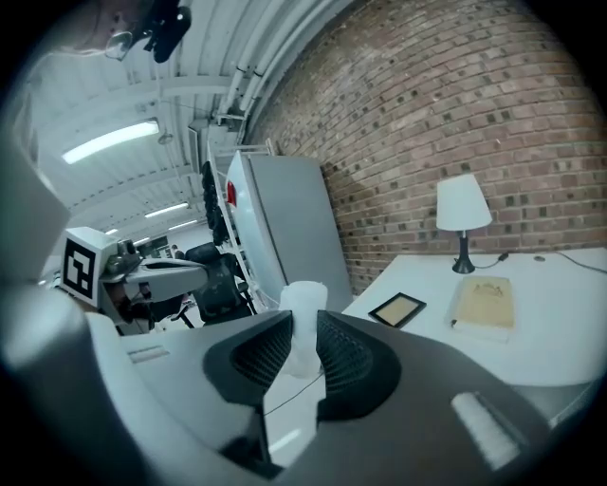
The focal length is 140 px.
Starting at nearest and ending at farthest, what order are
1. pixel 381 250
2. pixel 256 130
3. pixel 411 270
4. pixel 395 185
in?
pixel 411 270 → pixel 395 185 → pixel 381 250 → pixel 256 130

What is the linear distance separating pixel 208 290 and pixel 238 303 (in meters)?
0.326

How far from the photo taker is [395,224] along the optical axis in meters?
0.722

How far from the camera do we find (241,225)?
2.947 feet

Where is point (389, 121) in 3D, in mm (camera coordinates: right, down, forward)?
(422, -606, 538)

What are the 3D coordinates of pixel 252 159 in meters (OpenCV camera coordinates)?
(-0.270, -0.412, 0.642)

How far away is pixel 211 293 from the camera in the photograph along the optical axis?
3.964ft

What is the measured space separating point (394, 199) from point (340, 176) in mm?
383

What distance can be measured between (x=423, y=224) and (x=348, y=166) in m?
0.553

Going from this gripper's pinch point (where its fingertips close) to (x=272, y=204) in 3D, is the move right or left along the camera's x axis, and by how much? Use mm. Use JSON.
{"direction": "left", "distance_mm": 163}

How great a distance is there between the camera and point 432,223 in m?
0.566

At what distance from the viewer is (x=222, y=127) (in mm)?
1358

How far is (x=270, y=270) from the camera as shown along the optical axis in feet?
2.406

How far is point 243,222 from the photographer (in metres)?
0.836

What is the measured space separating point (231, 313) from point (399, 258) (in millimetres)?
1494

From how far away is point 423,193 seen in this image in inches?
21.90

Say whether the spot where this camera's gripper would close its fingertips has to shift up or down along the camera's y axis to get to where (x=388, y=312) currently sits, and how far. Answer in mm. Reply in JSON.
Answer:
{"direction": "down", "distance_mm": 167}

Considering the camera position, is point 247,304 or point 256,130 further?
point 256,130

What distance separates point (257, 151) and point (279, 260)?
1159mm

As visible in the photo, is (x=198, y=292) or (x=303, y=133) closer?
(x=303, y=133)

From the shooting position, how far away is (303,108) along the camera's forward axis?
0.894 m

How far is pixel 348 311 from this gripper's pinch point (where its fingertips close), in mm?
440

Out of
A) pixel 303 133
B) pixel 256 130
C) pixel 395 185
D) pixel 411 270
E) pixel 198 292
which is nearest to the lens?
pixel 411 270

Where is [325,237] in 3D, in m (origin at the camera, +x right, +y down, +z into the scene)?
(0.128, -0.024, 0.920)

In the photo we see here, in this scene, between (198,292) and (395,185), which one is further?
(198,292)

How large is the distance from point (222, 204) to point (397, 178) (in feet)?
3.919

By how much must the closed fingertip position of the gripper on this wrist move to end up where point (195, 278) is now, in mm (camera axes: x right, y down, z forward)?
(-122, -10, 33)
